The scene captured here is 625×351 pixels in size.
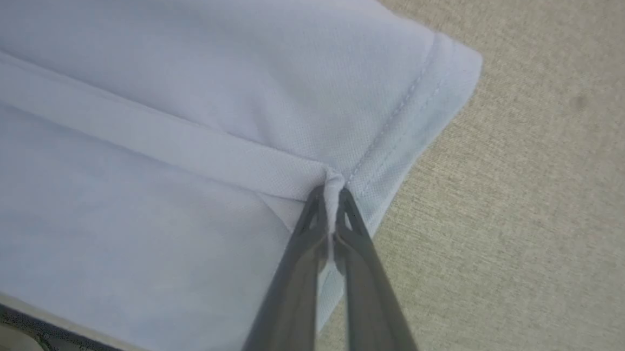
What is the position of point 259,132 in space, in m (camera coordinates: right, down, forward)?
(-0.020, -0.017, 0.104)

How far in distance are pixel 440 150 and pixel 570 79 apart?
0.075 metres

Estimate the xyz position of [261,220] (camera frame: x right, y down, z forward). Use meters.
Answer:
(-0.020, 0.018, 0.108)

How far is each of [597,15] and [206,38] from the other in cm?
17.9

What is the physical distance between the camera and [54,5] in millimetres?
96

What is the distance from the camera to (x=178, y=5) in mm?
94

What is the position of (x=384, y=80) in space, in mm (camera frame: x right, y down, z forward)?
(27, -35, 96)

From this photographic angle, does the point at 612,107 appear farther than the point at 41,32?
Yes

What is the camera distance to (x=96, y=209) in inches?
4.25

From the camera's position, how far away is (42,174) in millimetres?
106

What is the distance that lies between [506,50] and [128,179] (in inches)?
6.53

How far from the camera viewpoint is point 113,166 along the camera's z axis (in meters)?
0.106

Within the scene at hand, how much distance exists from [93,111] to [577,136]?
0.209 metres

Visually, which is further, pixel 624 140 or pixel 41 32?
pixel 624 140

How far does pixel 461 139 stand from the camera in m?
0.110

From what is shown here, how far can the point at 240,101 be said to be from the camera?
0.102 meters

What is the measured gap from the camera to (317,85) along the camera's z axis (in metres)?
0.099

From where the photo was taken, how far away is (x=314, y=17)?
0.093m

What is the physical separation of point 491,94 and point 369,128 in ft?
0.188

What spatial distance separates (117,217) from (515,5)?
18.9 cm
